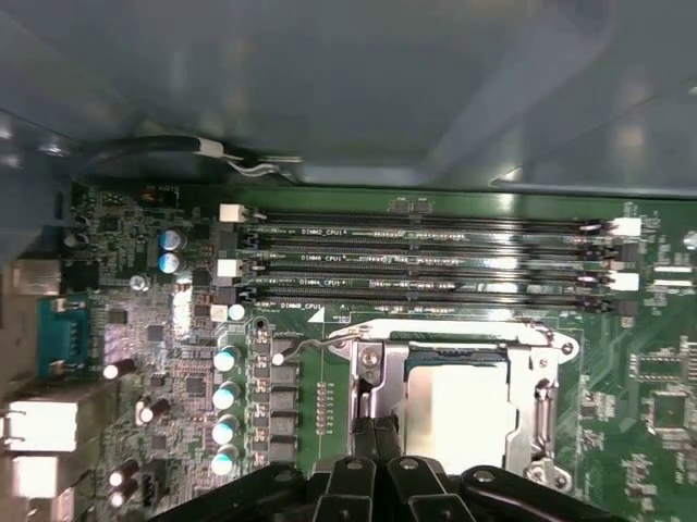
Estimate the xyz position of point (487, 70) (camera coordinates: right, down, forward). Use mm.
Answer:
(25, -35, 76)

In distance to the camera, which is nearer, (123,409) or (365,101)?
(365,101)

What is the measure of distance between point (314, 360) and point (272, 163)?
3.17 inches

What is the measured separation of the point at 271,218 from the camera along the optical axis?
0.175 metres

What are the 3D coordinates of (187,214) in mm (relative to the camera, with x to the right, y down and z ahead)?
(-66, -22, 177)

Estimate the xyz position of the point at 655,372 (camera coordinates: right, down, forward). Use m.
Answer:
(0.130, 0.045, 0.180)

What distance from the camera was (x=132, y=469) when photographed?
17.3cm

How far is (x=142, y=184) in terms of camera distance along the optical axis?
6.75 inches

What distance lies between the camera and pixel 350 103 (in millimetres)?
96

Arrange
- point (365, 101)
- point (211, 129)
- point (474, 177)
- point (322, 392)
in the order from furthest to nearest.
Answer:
point (322, 392) > point (474, 177) > point (211, 129) > point (365, 101)

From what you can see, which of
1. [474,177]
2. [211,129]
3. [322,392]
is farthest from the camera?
[322,392]

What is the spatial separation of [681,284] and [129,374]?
0.234 meters

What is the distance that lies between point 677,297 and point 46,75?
0.743 feet

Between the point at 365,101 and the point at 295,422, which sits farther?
the point at 295,422

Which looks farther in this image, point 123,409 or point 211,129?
point 123,409

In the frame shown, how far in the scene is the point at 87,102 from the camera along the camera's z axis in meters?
0.097

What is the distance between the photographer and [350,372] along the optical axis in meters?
0.177

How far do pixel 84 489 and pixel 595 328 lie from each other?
21.9 cm

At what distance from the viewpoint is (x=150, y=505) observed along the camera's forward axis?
170 mm

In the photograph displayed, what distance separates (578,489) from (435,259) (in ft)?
0.380

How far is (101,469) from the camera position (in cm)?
17.8

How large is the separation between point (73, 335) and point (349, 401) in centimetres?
11.4

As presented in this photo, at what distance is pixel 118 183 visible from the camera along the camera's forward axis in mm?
167
